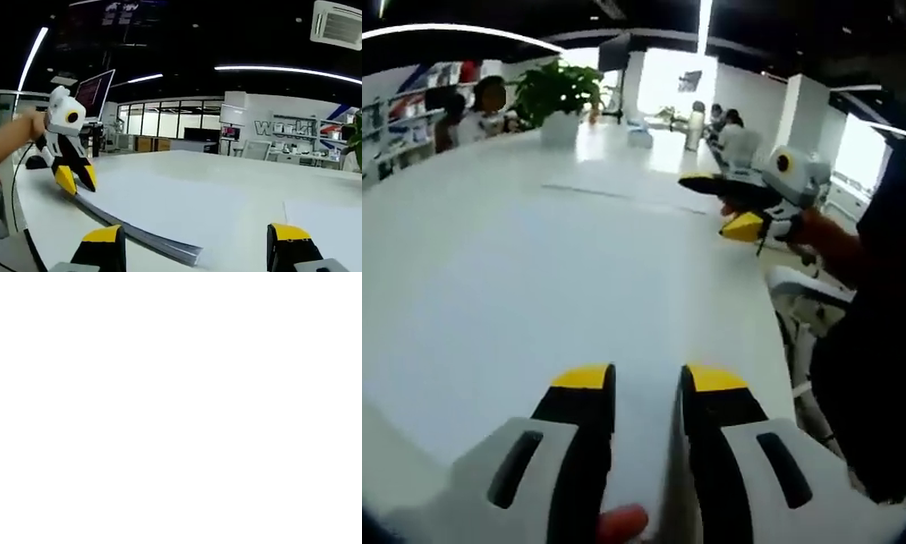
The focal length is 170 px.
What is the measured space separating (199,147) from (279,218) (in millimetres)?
4683

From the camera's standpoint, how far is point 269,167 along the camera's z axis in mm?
767

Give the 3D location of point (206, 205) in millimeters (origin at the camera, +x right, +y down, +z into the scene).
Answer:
(43, 117, 267)

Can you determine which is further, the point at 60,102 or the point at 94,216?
the point at 60,102

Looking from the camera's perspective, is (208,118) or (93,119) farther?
(208,118)

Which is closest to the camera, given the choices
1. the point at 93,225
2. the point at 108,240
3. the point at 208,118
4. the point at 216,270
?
the point at 108,240

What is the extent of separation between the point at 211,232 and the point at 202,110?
18.741ft

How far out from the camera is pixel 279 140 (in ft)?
14.826

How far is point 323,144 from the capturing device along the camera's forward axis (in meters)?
3.638

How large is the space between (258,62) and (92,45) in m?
3.566

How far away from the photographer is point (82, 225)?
16.7 cm

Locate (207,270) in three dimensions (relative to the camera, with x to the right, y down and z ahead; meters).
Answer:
(0.022, 0.120, 0.115)

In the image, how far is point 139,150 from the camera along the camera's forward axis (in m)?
5.874

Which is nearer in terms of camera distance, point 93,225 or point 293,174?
point 93,225

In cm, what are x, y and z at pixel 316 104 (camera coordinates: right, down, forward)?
(415.4, -113.6, 392.5)

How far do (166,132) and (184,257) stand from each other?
582.7 cm

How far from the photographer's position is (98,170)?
0.457 m

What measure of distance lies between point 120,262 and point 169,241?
8.8cm

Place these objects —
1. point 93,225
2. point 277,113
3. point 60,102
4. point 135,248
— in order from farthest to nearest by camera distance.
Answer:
point 277,113 > point 60,102 > point 93,225 > point 135,248

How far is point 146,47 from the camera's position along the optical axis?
71.2 centimetres

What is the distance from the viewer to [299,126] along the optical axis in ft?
13.893

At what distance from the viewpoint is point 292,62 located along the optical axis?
9.304 ft

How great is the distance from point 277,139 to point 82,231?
17.673 ft
